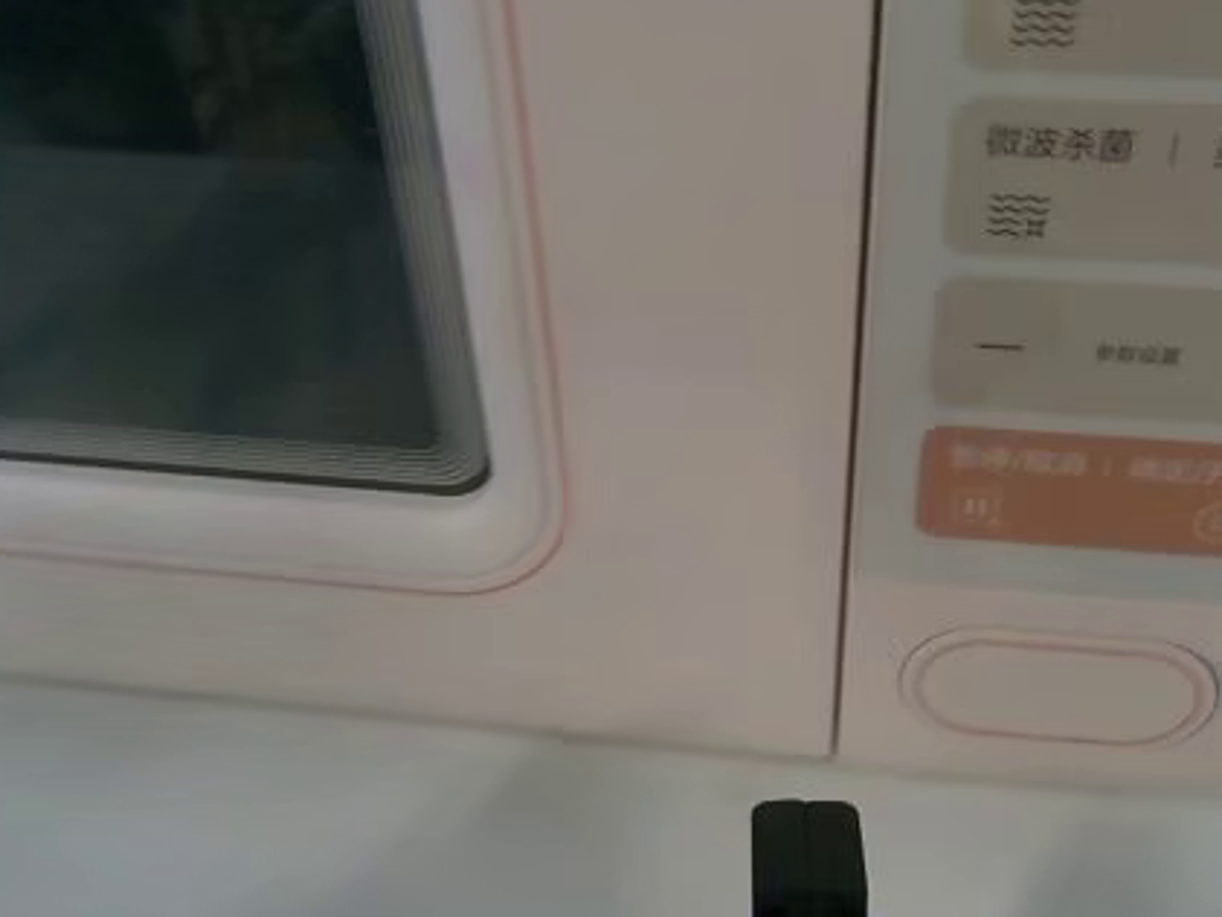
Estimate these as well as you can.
Input: Whats the length of the button located at <1063, 686>
Output: Around 6 centimeters
